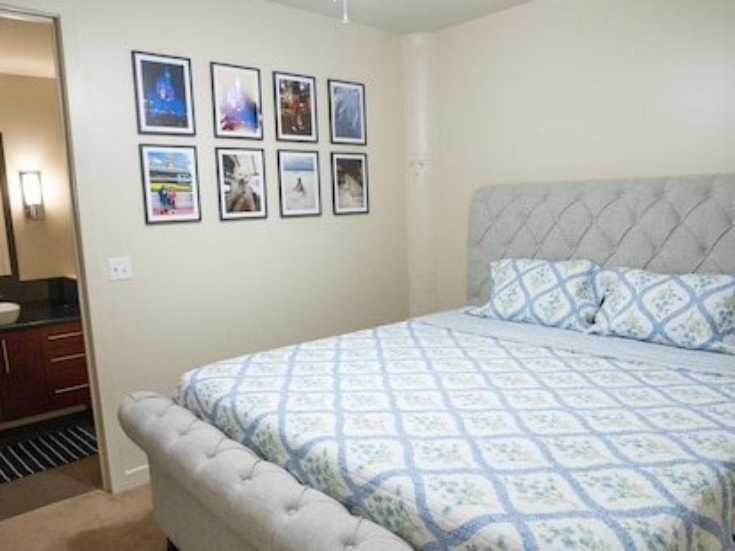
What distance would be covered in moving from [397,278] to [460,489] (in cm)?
286

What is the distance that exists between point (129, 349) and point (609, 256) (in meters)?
2.58

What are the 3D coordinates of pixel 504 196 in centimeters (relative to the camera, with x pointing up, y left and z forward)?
(49, -85, 346)

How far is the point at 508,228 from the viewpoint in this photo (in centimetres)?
342

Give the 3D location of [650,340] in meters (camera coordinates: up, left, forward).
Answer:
(-0.30, -1.28, 2.50)

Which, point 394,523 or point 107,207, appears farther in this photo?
point 107,207

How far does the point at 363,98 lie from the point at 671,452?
2989 millimetres

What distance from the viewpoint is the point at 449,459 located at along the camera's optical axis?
1.47m

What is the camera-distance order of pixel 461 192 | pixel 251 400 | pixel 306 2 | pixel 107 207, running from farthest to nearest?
1. pixel 461 192
2. pixel 306 2
3. pixel 107 207
4. pixel 251 400

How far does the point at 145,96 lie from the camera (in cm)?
284

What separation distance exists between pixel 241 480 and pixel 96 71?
2099 mm

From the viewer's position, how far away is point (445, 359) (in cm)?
238

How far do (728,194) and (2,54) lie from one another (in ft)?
13.9

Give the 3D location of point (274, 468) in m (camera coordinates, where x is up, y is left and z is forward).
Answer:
(-0.59, 0.28, 1.69)

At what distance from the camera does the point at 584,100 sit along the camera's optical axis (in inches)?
126

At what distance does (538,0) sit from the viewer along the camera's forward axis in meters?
3.32

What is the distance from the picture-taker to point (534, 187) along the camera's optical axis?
10.9 ft

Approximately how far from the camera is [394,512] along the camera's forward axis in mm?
1355

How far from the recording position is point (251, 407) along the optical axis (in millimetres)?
1916

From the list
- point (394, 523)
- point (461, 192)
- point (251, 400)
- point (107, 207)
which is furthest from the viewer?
point (461, 192)

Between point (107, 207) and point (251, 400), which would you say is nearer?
point (251, 400)

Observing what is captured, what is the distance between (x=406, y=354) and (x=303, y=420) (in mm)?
815

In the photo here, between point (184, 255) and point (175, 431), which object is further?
point (184, 255)
